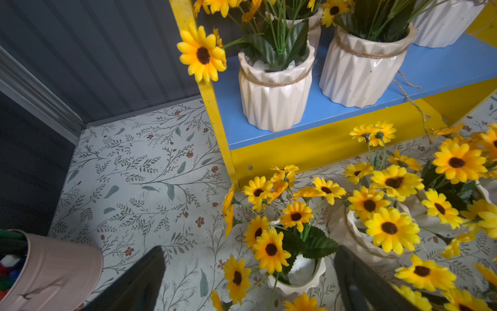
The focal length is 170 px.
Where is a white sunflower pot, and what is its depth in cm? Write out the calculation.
Position in the image: (356, 78)
Endpoints: (329, 46), (396, 72)
Size in the image = √((396 − 329)² + (72 − 46)²) = 72 px
True size ≈ 8.7 cm
Depth = focal length × true size ÷ size in the image = 170 × 8.7 ÷ 72 = 20.5 cm
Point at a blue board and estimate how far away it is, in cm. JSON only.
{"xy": [444, 62], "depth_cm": 29.2}
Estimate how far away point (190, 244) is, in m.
0.304
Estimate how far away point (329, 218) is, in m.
0.308
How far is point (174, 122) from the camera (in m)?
0.464
